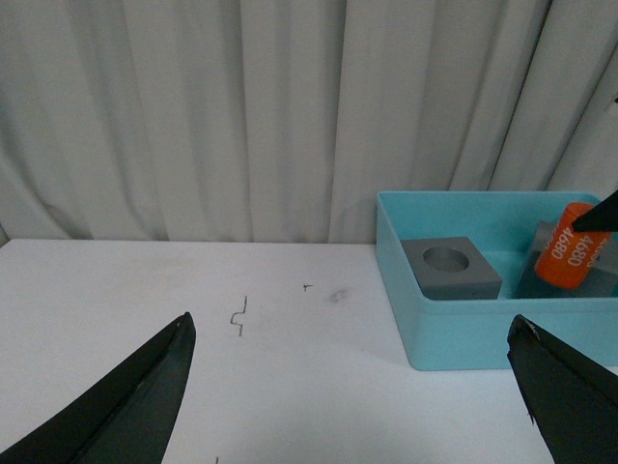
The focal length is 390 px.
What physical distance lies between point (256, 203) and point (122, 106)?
211 mm

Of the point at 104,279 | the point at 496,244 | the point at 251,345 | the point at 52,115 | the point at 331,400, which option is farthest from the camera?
the point at 496,244

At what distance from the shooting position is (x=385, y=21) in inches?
16.33

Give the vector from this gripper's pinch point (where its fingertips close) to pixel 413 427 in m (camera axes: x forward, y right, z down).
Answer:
(0.246, 0.086, 0.151)

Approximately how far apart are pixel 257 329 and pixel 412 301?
18.4 cm

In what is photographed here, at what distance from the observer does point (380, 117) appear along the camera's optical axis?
481 mm

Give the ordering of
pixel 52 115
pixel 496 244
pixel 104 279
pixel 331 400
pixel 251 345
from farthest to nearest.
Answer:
1. pixel 496 244
2. pixel 104 279
3. pixel 52 115
4. pixel 251 345
5. pixel 331 400

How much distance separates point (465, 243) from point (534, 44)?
0.807 ft

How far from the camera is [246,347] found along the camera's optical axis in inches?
16.81

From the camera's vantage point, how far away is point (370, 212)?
22.43 inches

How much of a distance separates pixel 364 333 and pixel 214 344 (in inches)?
6.72

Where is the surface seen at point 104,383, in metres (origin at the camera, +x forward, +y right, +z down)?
(0.073, -0.039, 0.028)

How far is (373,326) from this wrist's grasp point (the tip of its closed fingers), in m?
0.370

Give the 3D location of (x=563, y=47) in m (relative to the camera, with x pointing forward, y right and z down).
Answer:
(0.438, 0.292, -0.218)

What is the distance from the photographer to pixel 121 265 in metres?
0.555

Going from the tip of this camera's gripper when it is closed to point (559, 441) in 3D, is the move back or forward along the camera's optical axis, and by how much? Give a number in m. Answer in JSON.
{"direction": "back", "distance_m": 0.019}

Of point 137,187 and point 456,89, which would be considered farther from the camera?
point 137,187

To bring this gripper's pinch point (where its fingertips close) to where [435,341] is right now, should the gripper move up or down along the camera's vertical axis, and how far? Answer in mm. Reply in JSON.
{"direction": "down", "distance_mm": 79}

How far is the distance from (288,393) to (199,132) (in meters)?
0.333

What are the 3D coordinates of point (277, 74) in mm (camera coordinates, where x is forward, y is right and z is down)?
(451, -37, -191)

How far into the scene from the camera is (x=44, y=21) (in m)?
0.415

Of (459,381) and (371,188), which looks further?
(371,188)

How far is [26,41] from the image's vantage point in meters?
0.429

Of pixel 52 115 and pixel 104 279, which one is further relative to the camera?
pixel 104 279

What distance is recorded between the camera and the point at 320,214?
1.898 feet

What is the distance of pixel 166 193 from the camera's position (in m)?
0.545

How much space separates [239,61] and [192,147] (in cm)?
12.4
